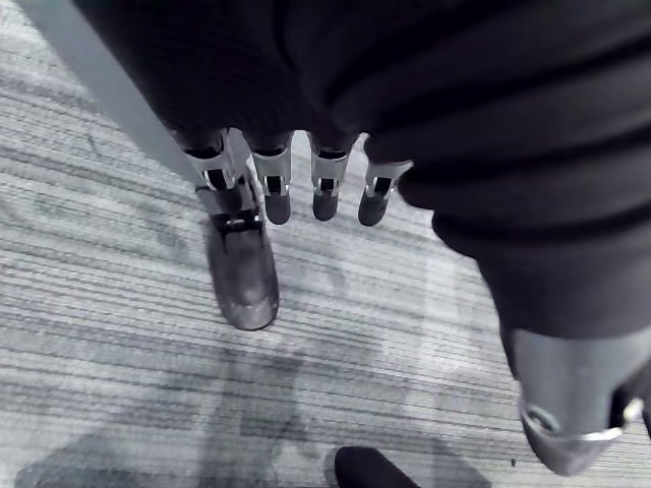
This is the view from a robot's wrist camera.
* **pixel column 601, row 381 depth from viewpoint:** 89 millimetres
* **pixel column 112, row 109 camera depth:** 249 millimetres
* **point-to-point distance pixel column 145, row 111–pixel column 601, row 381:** 317 millimetres
